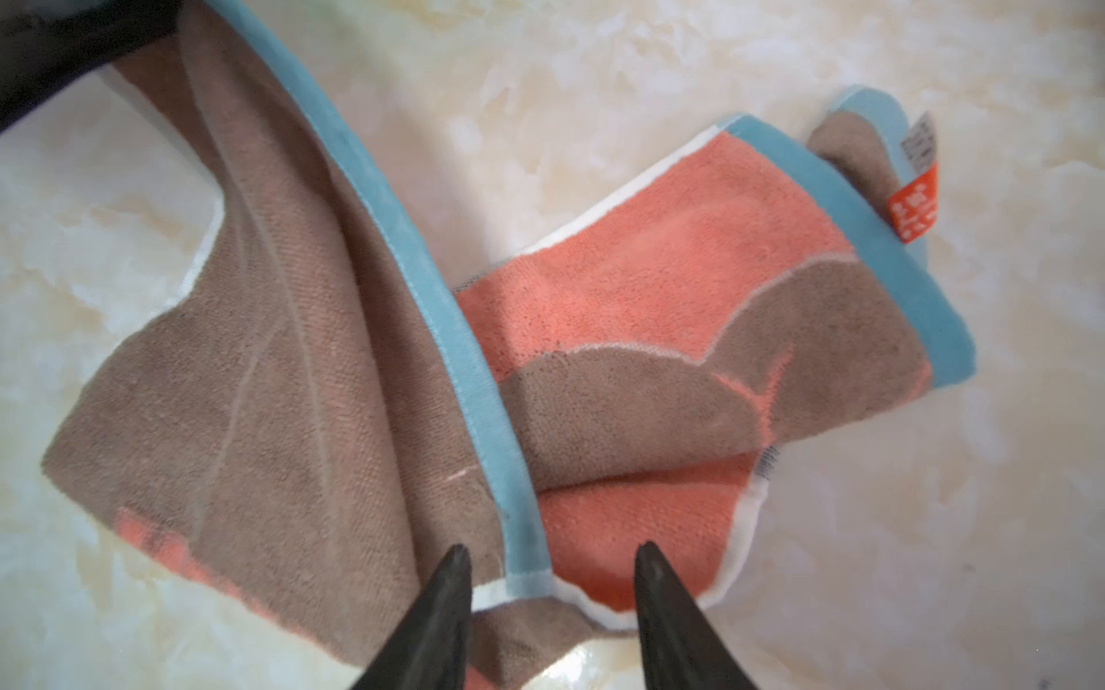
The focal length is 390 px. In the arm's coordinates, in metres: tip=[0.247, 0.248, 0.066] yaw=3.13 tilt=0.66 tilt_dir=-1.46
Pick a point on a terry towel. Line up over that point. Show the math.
Terry towel: pixel (657, 287)
Going straight down, the gripper lands at: (555, 524)
Offset right in the image ≈ 0.038 m
Offset up in the image ≈ 0.077 m
Image right, in the arm's axes = (cos(yaw), sin(yaw)) = (cos(3.13), sin(3.13)) = (-1.000, 0.012)
Image up, in the arm's axes = (-sin(yaw), cos(yaw)) = (-0.012, -1.000)
Move = offset right × image right + offset up × image up = 0.038 × (-1.000, 0.012) + 0.077 × (-0.012, -1.000) = (-0.039, -0.077) m
New position = tip + move = (0.247, 0.248) + (-0.039, -0.077) = (0.208, 0.171) m
Length of the move = √((-0.039)² + (-0.077)²) = 0.086 m
Already lined up (within 0.02 m)? 0.086 ≥ 0.02, so no
